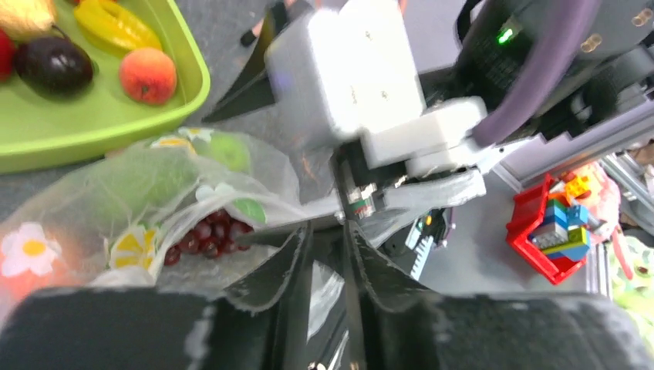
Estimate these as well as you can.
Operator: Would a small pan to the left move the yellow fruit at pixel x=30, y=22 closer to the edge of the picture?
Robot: no
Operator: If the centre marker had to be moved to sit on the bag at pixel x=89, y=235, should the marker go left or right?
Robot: left
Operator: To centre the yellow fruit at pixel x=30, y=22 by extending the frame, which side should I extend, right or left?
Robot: left
